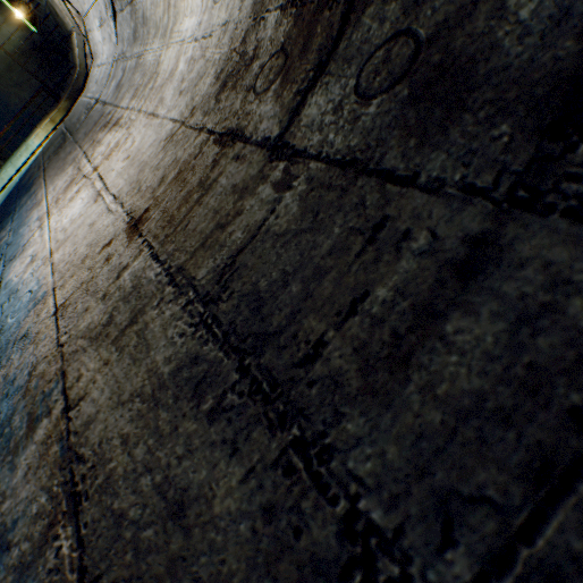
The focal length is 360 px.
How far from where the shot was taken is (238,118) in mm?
900

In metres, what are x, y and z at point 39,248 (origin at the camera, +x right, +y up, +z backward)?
(-1.07, 0.18, -1.58)

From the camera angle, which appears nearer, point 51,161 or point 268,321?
point 268,321

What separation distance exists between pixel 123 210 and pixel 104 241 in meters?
0.12

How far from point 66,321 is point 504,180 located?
1.02 m

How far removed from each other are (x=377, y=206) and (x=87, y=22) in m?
4.84

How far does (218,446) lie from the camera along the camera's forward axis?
449mm

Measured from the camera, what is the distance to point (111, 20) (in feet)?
9.21

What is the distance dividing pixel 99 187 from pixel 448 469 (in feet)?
5.30

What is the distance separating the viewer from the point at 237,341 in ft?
1.72

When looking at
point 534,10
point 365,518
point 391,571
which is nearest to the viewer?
point 391,571

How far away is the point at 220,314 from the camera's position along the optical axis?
1.91ft

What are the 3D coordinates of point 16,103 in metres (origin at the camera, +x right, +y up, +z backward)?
(-6.25, 4.27, -8.45)

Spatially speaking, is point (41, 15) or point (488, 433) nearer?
point (488, 433)

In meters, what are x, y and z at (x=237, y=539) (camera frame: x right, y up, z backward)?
(-0.05, -0.25, -0.37)

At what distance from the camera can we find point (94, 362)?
75 centimetres

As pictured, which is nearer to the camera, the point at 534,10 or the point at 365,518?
the point at 365,518

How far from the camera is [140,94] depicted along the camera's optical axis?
6.05ft

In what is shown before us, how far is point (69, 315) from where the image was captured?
0.97m

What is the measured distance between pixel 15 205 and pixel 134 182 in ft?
7.13

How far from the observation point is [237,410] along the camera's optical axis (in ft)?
1.51

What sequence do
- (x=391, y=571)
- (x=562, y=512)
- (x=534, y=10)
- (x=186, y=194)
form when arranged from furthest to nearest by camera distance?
(x=186, y=194), (x=534, y=10), (x=391, y=571), (x=562, y=512)

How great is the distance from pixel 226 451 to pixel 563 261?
404 mm
